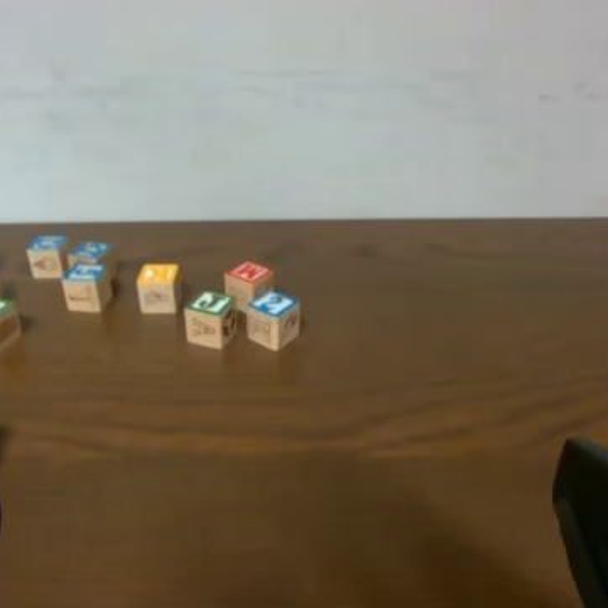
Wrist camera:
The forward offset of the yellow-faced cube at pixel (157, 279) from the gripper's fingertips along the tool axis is 33.9 cm.
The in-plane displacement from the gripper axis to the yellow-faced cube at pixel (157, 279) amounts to 8.7 cm to the left and 9.7 cm down.
